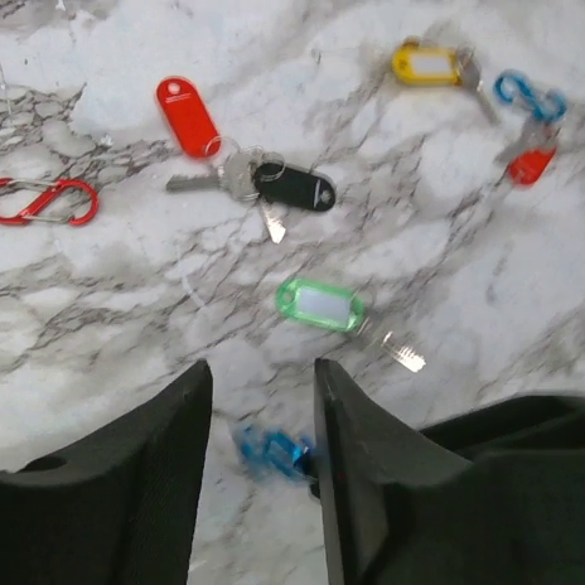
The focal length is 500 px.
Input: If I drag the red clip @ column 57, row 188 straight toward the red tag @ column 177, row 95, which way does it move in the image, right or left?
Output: right
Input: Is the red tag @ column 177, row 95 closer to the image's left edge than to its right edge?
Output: yes
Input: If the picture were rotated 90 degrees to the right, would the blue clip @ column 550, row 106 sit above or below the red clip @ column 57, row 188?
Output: below
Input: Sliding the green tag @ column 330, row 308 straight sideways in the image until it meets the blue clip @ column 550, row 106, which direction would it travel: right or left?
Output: right
